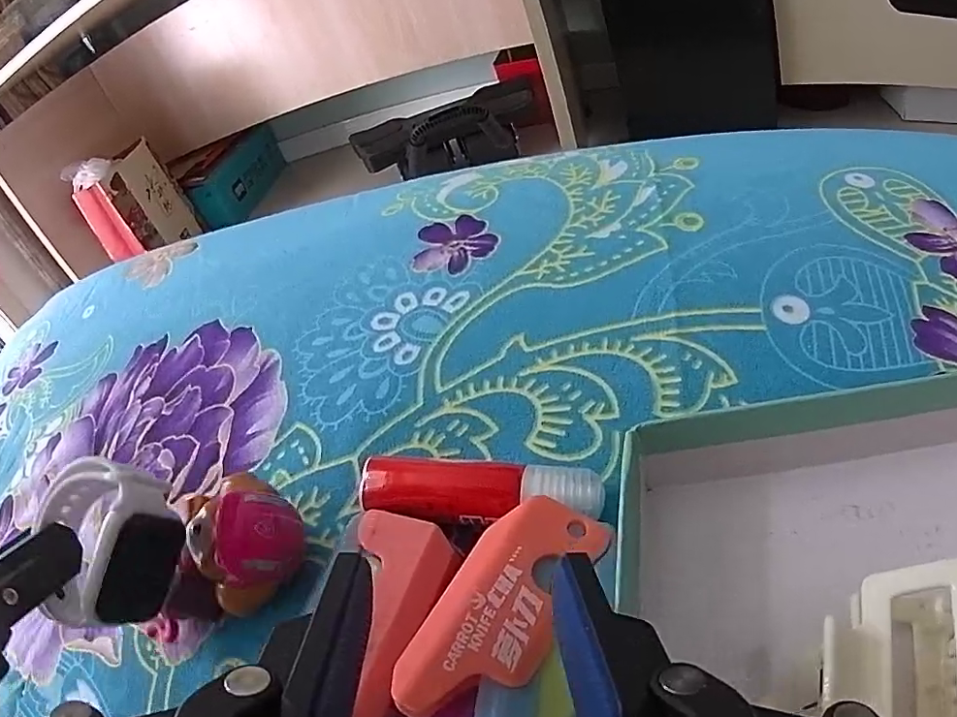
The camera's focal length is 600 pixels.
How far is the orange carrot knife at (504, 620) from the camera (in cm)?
15.2
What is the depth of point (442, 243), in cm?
28.4
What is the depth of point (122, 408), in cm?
30.2
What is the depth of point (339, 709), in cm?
8.2
